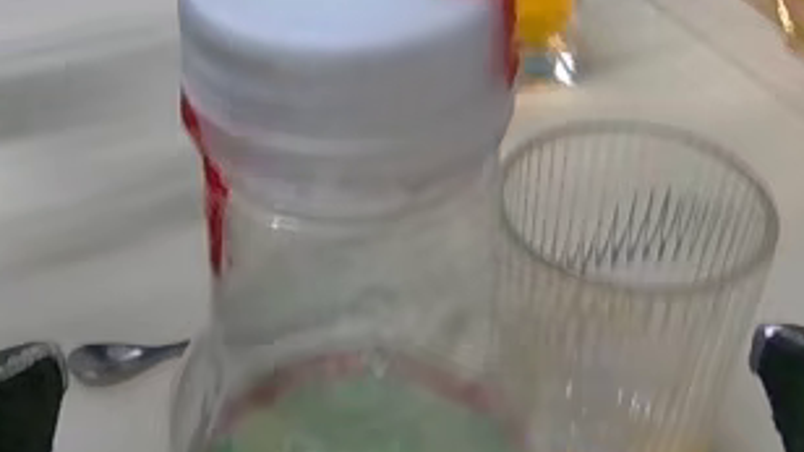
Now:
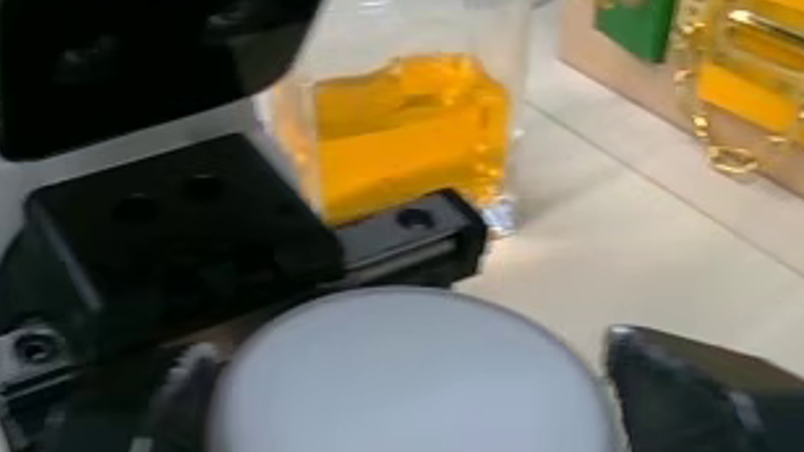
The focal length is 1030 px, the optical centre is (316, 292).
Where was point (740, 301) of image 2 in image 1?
[776, 158]
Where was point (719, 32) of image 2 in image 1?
out of view
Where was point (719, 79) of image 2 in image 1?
out of view
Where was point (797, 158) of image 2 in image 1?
out of view
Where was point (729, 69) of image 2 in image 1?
out of view
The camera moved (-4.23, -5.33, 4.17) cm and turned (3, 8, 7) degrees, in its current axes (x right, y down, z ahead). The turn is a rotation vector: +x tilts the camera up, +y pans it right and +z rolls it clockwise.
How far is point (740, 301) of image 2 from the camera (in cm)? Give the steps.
Match in image 1: (776, 158)
Lens distortion: small
Corrected for the turn = (776, 158) rotated by (-3, -8, -7) degrees = (596, 174)
Parallax in x = 596 - 740 = -144 px
Pixels from centre = 596 - 316 = 280 px
Depth = (focal length · move right - pixels from centre · move ahead) / parallax = (1030 · (-4.23) - 280 · 4.17) / (-144) = (-4356.9 - 1167.6) / (-144) = -5524.5 / (-144) = 38.4 cm
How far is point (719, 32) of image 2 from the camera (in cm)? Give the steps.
Match in image 1: out of view, so can't triangulate
Depth ≈ 43.4 cm
